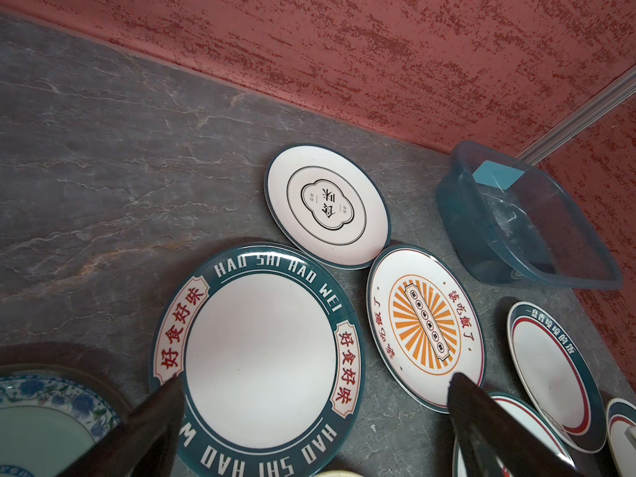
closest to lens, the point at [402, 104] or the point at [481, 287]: The point at [481, 287].
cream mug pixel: Not in this picture.
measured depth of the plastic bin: 0.400 meters.
